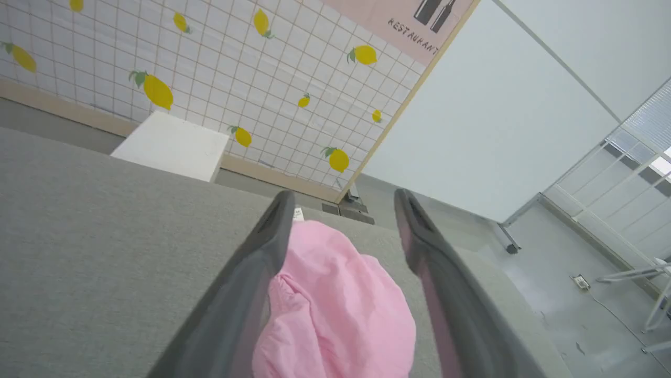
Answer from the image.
Query: How far does the camera sit from point [63, 86]? A rough figure will do.
Result: 639 mm
Query: What is the distance between the camera and point [421, 157]? A rough figure will do.
Result: 1111 mm
Query: Can you tell me whether point [474, 64] or point [108, 25] is closer to the camera?
Result: point [108, 25]
Query: Camera distance of point [71, 28]? A rough figure will do.
Result: 561 mm
Query: Does point [200, 17] fall at a range of less than 400 mm from the camera? Yes or no?
Result: no
Query: Checking: how far is point [158, 50] from my camera right now? A rough figure will do.
Result: 614 mm
